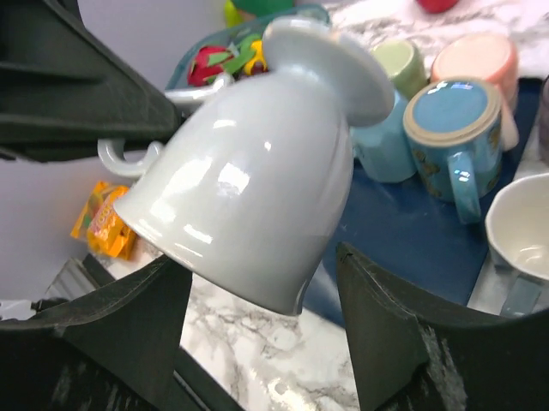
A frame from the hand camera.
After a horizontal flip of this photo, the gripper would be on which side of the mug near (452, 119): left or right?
Right.

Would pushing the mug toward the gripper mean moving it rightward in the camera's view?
No.

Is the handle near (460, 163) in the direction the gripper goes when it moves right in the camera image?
Yes.

